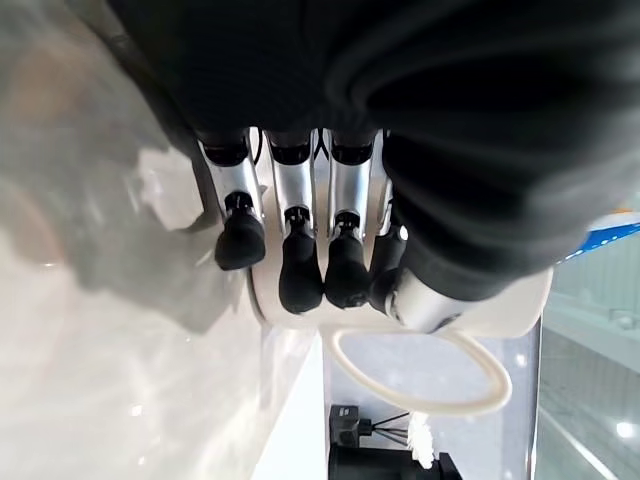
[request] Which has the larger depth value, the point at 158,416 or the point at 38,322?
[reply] It would be the point at 158,416.
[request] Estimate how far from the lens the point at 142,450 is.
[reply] That's 85 mm.
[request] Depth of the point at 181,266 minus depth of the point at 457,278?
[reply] It's 30 mm deeper.
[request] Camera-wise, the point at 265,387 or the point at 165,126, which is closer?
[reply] The point at 165,126, it seems.
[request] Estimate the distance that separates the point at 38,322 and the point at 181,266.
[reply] About 47 mm apart.
